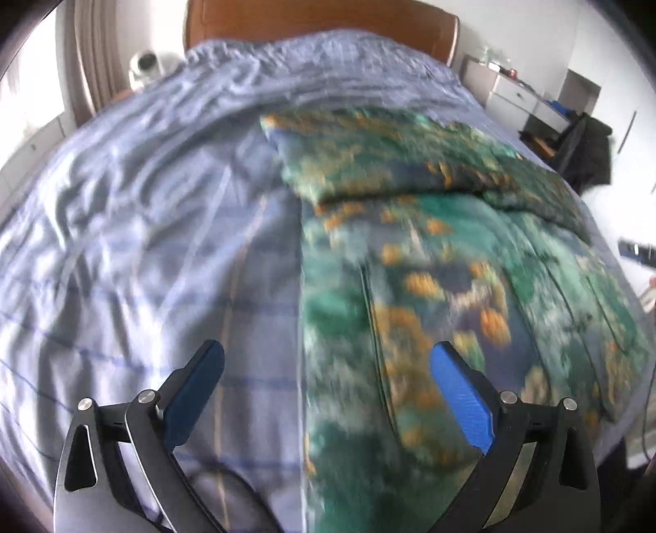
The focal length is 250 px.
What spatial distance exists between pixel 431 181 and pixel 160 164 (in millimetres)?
343

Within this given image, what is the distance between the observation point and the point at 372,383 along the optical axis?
0.408 feet

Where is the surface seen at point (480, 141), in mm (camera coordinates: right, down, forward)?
(321, -267, 405)

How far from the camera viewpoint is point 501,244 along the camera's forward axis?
8.36 inches

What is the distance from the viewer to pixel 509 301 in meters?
0.17

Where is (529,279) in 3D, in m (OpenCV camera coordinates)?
(0.194, 0.009, 0.184)

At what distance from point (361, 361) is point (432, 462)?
0.236 ft

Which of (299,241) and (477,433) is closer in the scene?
(477,433)

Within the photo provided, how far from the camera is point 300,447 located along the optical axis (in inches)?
4.85

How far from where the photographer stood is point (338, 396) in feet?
0.39

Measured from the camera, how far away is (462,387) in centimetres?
7.6

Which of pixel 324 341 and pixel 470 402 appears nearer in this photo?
pixel 470 402

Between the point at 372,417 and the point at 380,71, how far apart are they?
132.4cm

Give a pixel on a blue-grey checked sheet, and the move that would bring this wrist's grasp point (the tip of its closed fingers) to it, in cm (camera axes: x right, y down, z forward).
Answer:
[143,229], offset (-18.0, -7.5, 7.2)

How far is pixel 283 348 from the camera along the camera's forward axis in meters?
0.16

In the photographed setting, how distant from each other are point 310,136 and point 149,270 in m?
0.24

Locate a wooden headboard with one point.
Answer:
(320,20)

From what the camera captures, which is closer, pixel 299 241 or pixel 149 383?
pixel 149 383

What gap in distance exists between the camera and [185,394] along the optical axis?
6.9 cm
